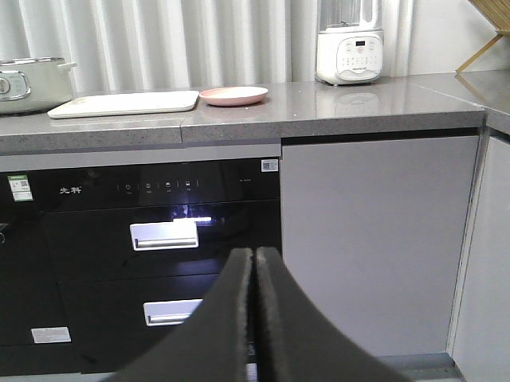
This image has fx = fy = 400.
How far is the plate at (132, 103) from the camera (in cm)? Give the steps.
Physical size ≈ 38.0 cm
Endpoints: (54, 108), (196, 99)
Size in the image = √((196 − 54)² + (108 − 99)²) = 142 px
Distance = focal length × physical size / size in the image = 400 × 38.0 / 142 = 107.0 cm
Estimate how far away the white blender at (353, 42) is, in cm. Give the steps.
Physical size ≈ 20.8 cm
Endpoints: (317, 42), (382, 42)
Size in the image = 382 − 317 = 65 px
Distance = focal length × physical size / size in the image = 400 × 20.8 / 65 = 128.0 cm
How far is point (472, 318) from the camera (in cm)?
101.1
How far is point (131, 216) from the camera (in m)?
0.973
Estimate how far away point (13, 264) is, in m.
1.008
